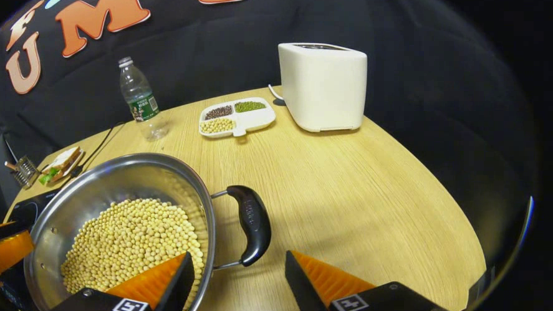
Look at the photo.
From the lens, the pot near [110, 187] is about 0.196m away.
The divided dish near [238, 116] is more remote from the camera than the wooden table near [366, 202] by 0.173m.
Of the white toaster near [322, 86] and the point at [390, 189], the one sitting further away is the white toaster near [322, 86].
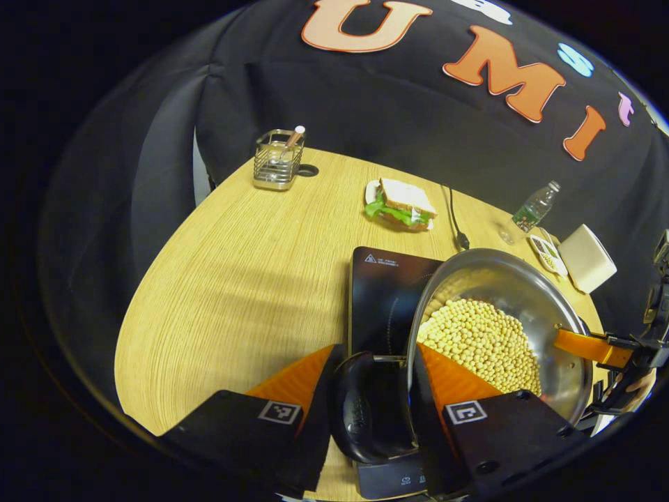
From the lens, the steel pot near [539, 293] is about 0.180m away.
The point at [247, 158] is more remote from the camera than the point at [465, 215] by 0.198m.
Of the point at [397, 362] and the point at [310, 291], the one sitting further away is the point at [310, 291].
